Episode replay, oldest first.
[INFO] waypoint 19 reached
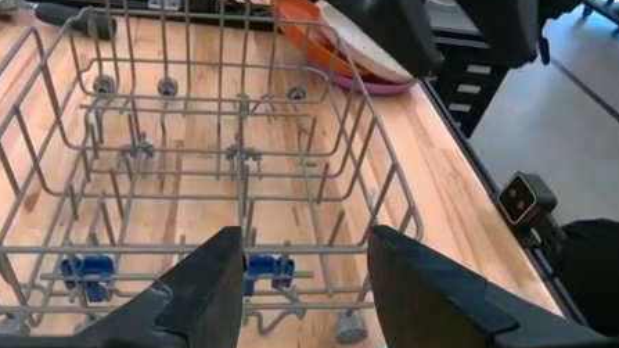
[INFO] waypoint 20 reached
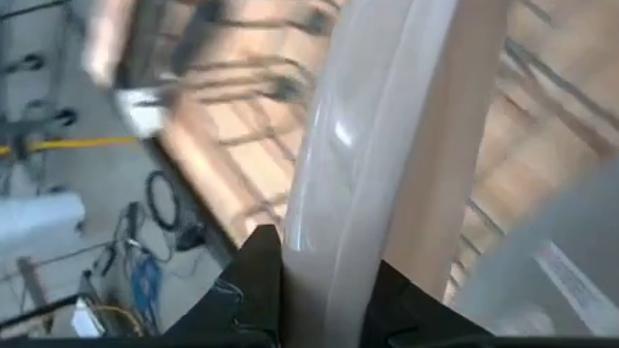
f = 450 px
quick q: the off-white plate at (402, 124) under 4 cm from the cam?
No.
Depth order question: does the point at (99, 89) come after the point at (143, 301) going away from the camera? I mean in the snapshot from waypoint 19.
Yes.
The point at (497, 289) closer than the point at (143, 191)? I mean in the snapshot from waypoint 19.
Yes.
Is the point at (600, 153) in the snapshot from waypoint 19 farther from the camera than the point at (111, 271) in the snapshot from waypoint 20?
No.
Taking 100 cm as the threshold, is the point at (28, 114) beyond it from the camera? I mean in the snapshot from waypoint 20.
Yes.
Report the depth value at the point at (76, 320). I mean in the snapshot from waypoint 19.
32.7 cm.
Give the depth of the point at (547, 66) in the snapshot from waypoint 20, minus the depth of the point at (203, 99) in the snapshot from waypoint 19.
-22.7 cm.
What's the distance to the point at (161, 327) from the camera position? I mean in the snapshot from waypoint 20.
240.2 cm.
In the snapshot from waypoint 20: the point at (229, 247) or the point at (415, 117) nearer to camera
The point at (415, 117).
